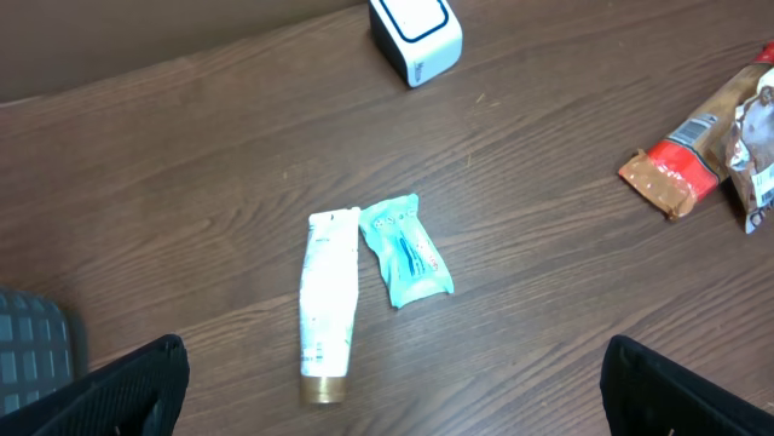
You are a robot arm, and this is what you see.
> In the left-right direction, how far is the white tube from the fingers? Use a full sentence.
Compared with the fingertips, the white tube sits off to the side by 67 mm left.
> In the left-right direction, how far is the teal packet from the fingers? Use a full sentence.
Compared with the fingertips, the teal packet sits off to the side by 31 mm right.
> Would a 200 mm advance of the TCP along its approach vector fall short of the white tube?
Yes.
> From the fingertips, how far forward (along the gripper axis) is the teal packet? Use a full sentence.
The remaining forward travel before the fingers are even with the teal packet is 309 mm.
